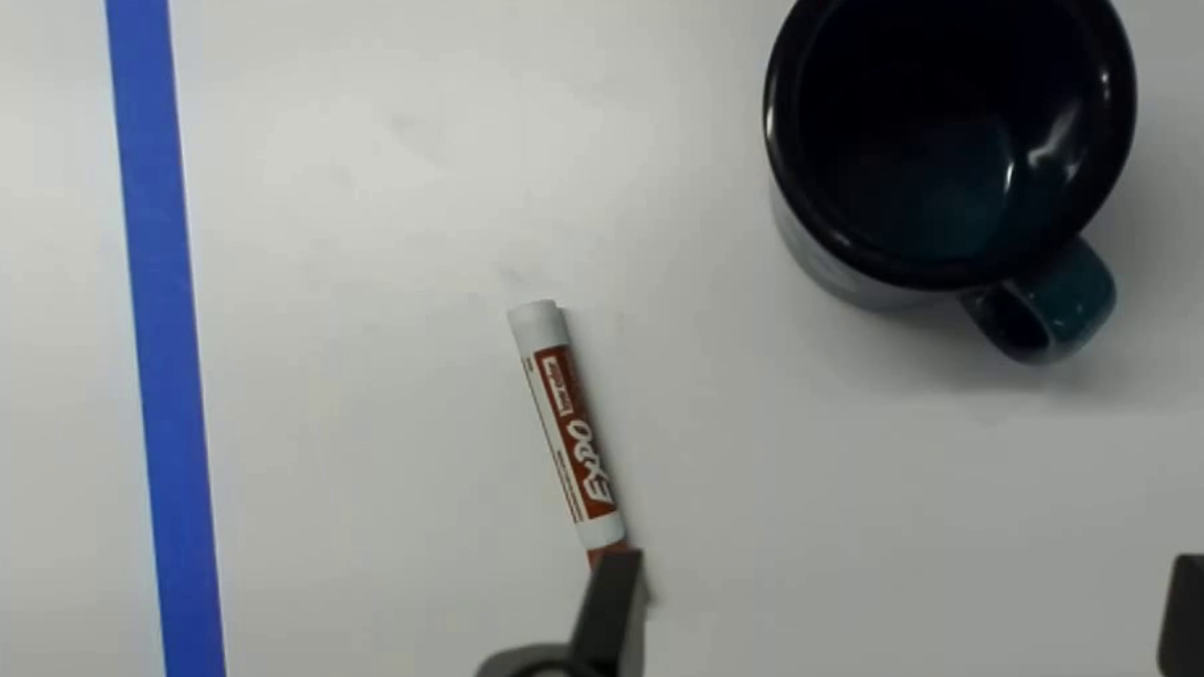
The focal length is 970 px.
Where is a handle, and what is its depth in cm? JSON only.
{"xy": [1037, 312], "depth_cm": 28.8}
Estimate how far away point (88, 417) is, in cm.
37.9
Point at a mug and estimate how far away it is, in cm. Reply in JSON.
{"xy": [950, 100], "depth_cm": 34.6}
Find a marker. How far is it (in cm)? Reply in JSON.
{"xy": [537, 318], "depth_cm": 36.6}
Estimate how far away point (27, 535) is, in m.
0.384
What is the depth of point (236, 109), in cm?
36.9
